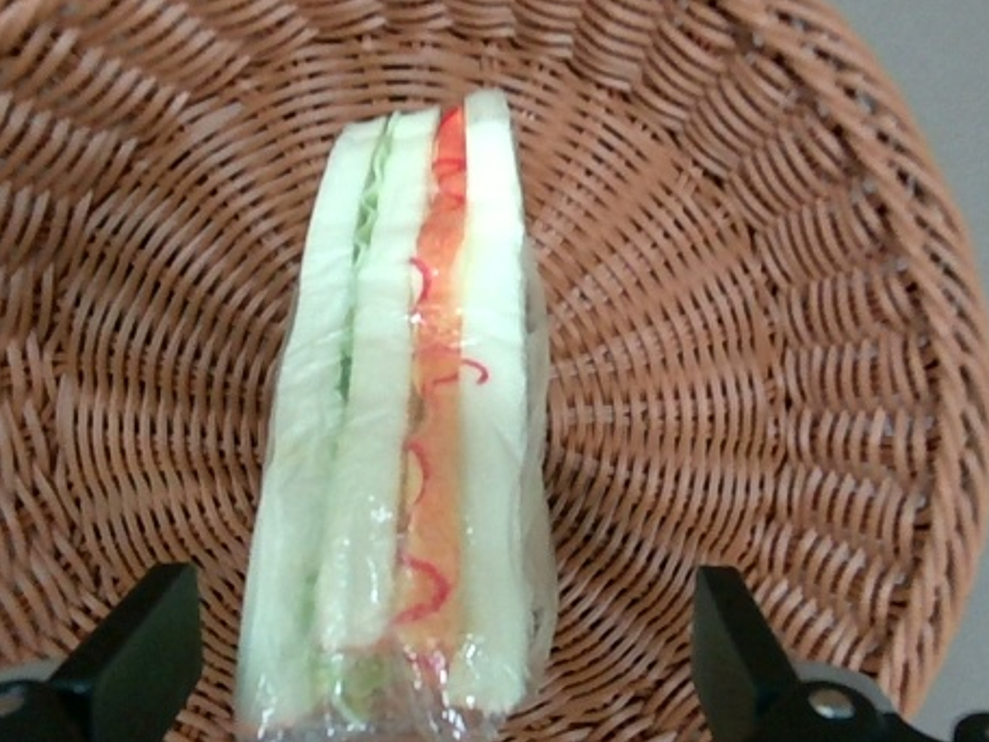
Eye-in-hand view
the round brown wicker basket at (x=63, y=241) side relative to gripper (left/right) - Left.
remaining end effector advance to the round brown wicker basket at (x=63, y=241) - 8.6 cm.
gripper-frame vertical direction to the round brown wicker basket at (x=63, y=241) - Up.
